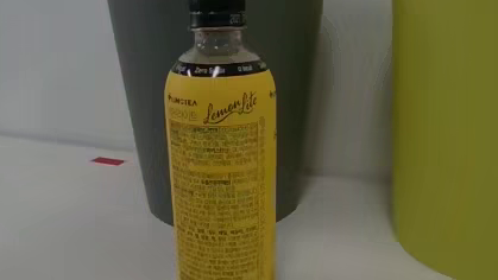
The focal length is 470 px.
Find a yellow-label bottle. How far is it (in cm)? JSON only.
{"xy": [221, 109], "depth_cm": 23.7}
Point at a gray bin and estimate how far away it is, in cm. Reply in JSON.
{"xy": [150, 14], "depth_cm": 35.2}
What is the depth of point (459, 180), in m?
0.319
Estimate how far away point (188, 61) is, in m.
0.245
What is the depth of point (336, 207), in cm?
46.7
